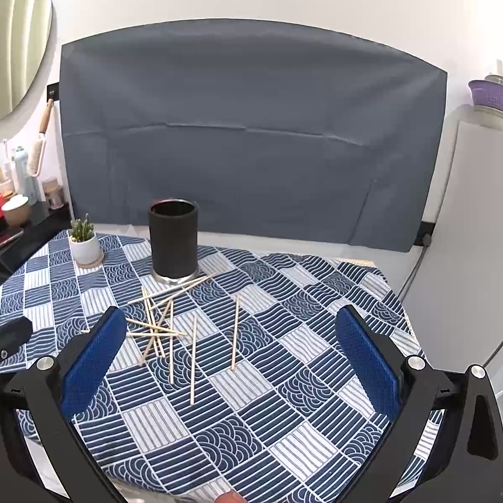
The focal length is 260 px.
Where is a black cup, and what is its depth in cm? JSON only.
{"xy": [173, 219], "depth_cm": 49.8}
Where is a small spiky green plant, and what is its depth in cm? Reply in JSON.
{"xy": [81, 228], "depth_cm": 56.2}
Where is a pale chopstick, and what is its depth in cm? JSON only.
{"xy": [236, 294], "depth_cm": 54.7}
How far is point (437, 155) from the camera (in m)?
0.566
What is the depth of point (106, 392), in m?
0.313
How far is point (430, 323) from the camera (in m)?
0.609
